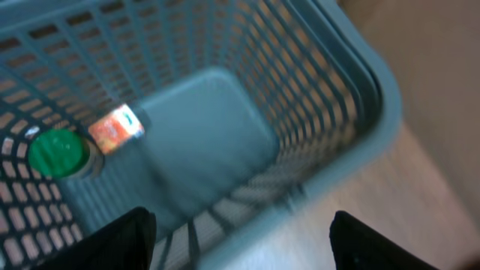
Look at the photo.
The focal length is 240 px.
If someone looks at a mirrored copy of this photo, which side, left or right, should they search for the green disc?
Right.

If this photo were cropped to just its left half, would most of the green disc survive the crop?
Yes.

